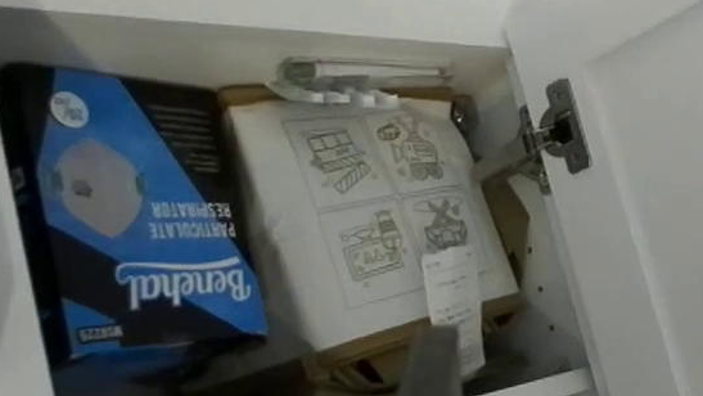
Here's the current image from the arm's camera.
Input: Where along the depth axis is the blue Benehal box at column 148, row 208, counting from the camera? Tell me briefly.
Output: 0.581 m from the camera.
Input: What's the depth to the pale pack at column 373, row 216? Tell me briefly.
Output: Maybe 0.648 m.
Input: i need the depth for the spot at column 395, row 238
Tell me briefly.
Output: About 0.649 m from the camera.
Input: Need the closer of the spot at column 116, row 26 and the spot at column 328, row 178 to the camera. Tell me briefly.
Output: The spot at column 116, row 26 sits closer.
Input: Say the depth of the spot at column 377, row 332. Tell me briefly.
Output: Roughly 0.614 m from the viewpoint.
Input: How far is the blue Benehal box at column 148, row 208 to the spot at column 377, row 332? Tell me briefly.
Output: 0.157 m or so.
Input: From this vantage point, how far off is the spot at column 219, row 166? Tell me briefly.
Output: Its depth is about 0.633 m.
